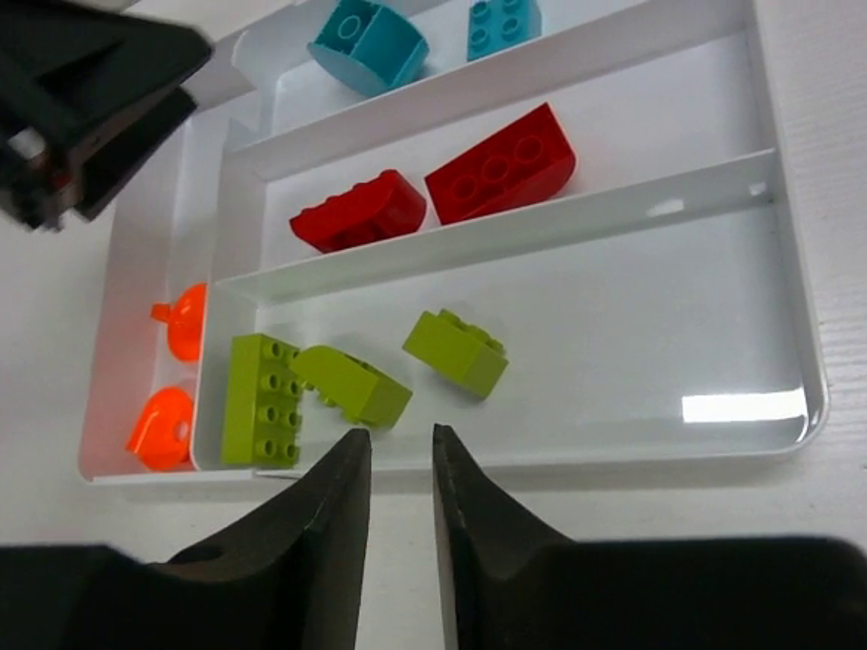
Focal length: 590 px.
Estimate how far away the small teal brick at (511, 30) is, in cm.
27.9
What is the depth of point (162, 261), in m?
0.385
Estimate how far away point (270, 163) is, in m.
0.341
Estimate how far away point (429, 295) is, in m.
0.286
